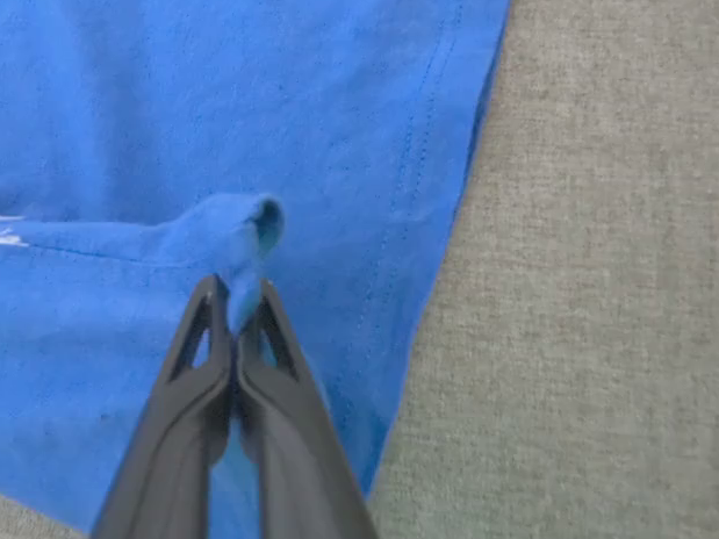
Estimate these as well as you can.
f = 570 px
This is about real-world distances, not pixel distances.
(1) What is the direct line distance between the point at (699,157) and the point at (411,116)? Use a full sentence.
Solution: As the crow flies, the point at (699,157) to the point at (411,116) is 3.2 in.
(2) Tell me how far into the scene the point at (135,173) sits, measured from the camera. Use a full sentence.
Solution: Seen from the camera, the point at (135,173) lies at a depth of 6.8 in.
(3) I need the actual distance from the point at (135,173) to the point at (702,249), not the on-screen one. Use a full sentence.
Solution: A straight line from the point at (135,173) to the point at (702,249) would be 6.5 in long.
(4) Based on this photo, what's the distance between the point at (430,208) and the point at (422,184)? Use a full sentence.
Solution: The Euclidean distance from the point at (430,208) to the point at (422,184) measures 0.3 in.
(5) Need depth of the point at (702,249) from the camera. Use a full sentence.
Solution: The point at (702,249) sits 7.0 in from the camera.
